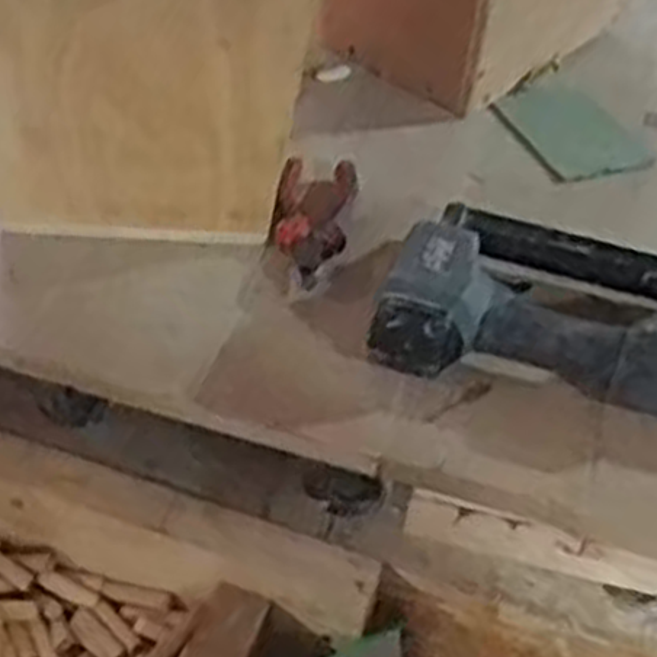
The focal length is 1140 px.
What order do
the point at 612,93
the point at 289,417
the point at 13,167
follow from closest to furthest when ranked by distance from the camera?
the point at 289,417 → the point at 13,167 → the point at 612,93

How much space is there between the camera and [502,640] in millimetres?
727

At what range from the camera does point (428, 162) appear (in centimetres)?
92.3

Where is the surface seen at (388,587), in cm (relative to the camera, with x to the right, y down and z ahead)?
(3.8, 16.4, 72.9)

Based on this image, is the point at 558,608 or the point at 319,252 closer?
the point at 558,608

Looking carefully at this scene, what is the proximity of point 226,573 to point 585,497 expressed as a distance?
8.91 inches

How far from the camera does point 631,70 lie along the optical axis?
107.3cm

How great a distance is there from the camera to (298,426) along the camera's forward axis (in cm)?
69.1

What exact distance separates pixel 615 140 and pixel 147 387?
1.579ft

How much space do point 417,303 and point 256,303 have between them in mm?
134

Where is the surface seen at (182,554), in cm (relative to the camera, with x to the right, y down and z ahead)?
(-9.4, 14.4, 72.6)

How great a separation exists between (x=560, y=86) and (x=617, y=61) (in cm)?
7.8

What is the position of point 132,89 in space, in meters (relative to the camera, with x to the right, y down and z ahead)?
(-0.126, -0.154, 0.729)

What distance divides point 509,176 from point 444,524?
325mm

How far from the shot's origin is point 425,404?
2.340 ft

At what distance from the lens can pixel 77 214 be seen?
2.593 feet

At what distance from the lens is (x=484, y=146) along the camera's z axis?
94.8 centimetres

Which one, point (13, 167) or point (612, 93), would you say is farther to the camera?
point (612, 93)

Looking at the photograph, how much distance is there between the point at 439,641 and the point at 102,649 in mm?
219

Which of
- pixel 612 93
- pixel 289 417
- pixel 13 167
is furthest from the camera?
pixel 612 93

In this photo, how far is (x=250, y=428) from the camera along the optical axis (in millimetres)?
691

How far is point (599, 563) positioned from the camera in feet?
2.37

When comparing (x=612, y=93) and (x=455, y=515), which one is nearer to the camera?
(x=455, y=515)
